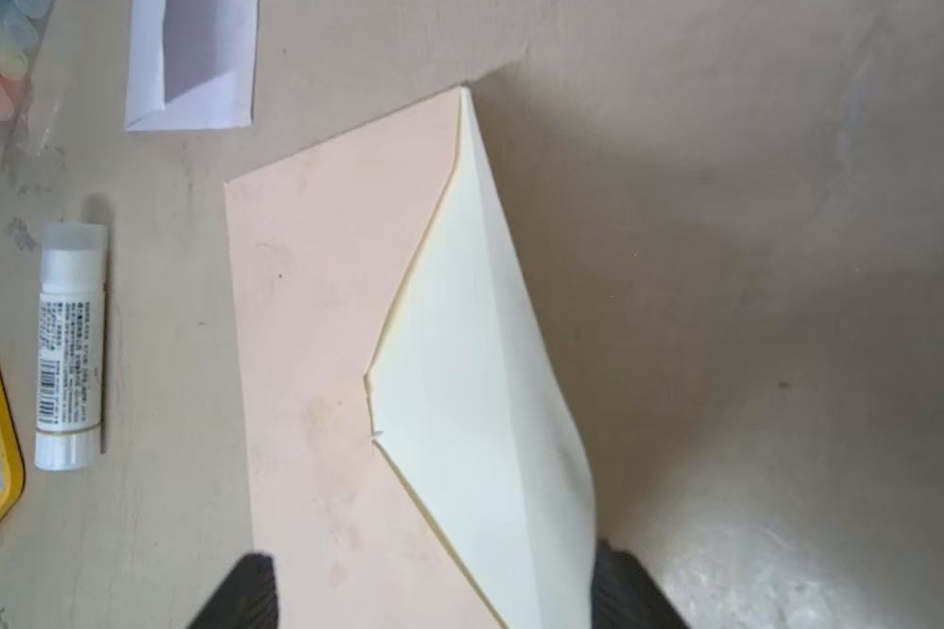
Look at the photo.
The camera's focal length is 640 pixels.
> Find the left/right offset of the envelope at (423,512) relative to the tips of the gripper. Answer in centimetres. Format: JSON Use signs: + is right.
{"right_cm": -0.2}
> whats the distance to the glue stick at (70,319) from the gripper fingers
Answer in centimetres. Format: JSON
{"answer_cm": 23.8}
